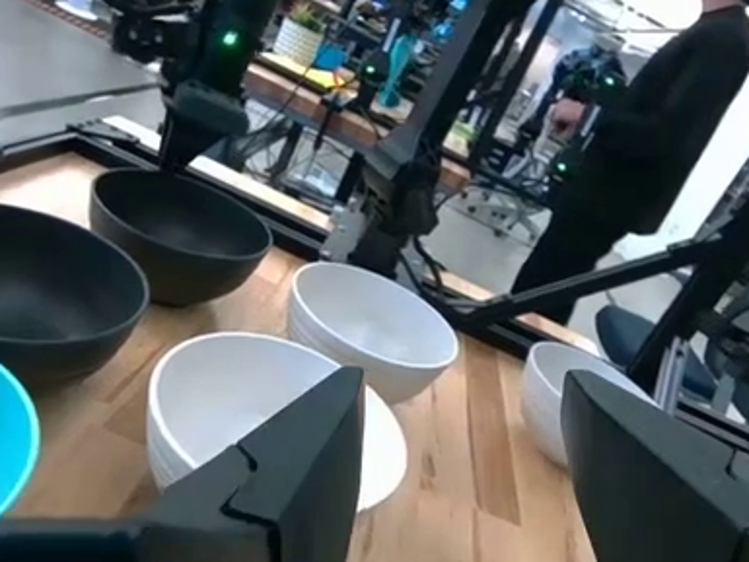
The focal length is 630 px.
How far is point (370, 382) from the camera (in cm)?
47.8
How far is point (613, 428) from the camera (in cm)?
8.3
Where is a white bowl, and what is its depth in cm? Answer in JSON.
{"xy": [358, 316], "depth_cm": 58.9}
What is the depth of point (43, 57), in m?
3.735
